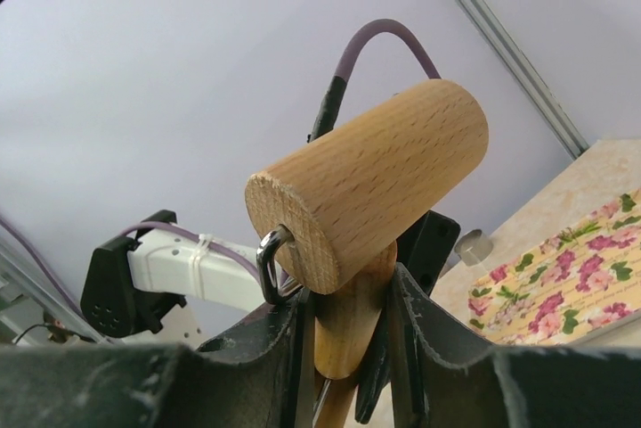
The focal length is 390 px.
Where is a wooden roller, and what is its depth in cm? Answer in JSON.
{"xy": [350, 189], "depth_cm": 9.7}
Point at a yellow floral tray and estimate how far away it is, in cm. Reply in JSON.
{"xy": [636, 258], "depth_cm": 45.7}
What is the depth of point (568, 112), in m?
0.790
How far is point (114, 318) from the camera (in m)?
0.406
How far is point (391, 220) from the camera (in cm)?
10.5
